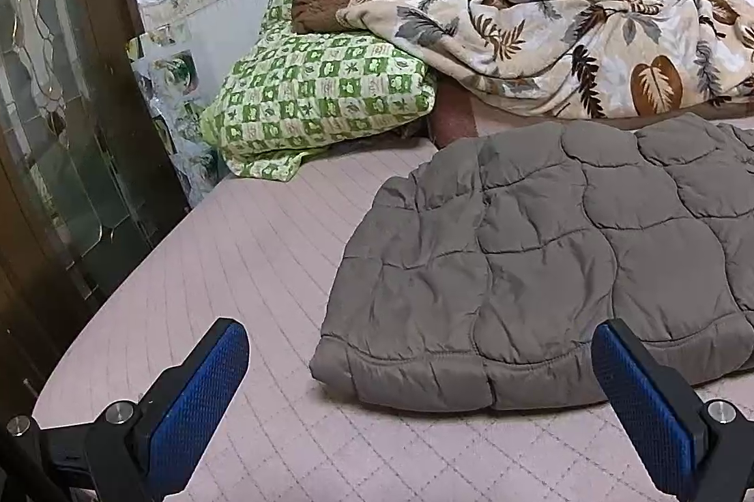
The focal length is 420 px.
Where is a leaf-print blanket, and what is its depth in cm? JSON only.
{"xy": [607, 39], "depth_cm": 73.7}
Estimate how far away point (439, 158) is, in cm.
46.1
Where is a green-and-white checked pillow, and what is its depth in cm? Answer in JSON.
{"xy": [300, 95], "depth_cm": 79.1}
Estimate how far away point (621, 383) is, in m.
0.088
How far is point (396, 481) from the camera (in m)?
0.255
